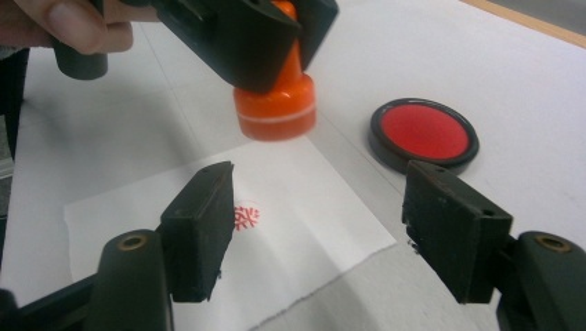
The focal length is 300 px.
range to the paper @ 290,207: 168mm.
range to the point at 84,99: 233mm.
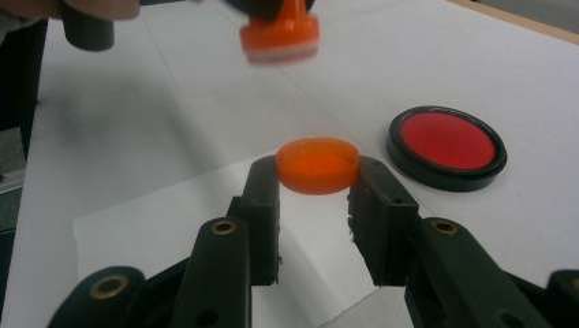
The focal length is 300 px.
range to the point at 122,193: 171mm.
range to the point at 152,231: 153mm.
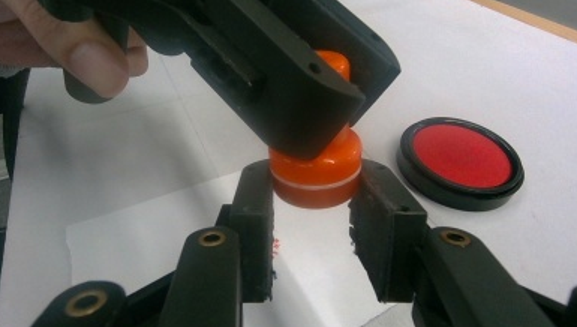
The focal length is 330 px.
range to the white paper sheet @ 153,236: 161mm.
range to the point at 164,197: 179mm.
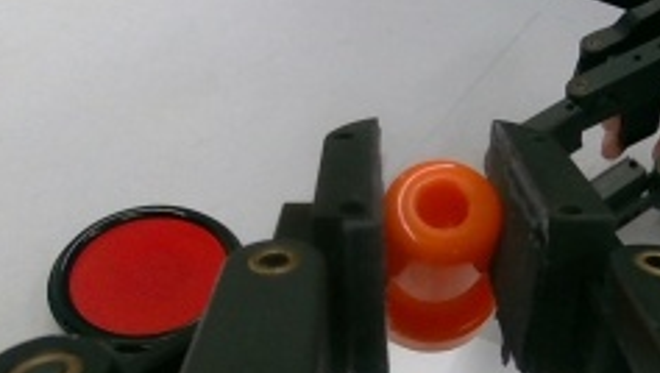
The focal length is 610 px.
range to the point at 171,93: 329mm.
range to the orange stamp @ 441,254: 95mm.
